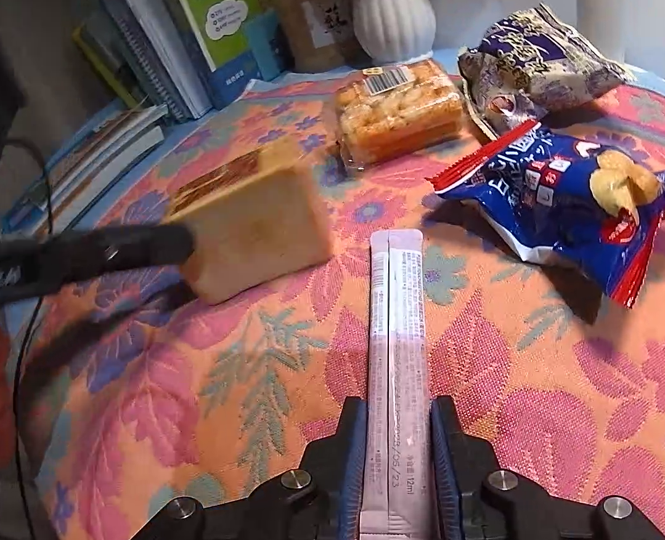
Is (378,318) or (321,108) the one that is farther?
(321,108)

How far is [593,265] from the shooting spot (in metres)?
0.112

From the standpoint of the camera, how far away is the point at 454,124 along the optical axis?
0.218 meters

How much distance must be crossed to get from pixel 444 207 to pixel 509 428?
4.69 inches

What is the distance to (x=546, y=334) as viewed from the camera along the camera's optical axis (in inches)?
4.85

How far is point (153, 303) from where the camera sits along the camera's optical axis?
21.2 centimetres

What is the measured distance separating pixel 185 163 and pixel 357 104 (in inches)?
7.88

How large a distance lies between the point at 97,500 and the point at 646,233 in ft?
0.885

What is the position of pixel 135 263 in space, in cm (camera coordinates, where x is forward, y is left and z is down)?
(14.7, 8.5, -0.5)

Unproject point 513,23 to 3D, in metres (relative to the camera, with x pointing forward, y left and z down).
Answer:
(0.211, -0.120, -0.186)

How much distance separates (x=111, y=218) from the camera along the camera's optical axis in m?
0.322

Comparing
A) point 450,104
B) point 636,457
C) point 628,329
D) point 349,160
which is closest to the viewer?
point 636,457

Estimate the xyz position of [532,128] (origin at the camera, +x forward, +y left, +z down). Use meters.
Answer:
(0.175, -0.104, -0.080)

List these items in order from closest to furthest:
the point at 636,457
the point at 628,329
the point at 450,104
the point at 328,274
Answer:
the point at 636,457 → the point at 628,329 → the point at 328,274 → the point at 450,104

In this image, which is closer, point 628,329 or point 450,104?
point 628,329

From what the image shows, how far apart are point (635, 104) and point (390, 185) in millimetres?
195

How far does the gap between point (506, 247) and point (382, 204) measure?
7.4 centimetres

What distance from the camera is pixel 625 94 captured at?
0.193 metres

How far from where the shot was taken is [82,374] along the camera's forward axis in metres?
0.193

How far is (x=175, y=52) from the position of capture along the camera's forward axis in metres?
0.435

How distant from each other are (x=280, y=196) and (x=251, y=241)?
2.6 cm

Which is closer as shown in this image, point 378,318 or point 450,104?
point 378,318

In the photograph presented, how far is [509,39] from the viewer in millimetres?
207
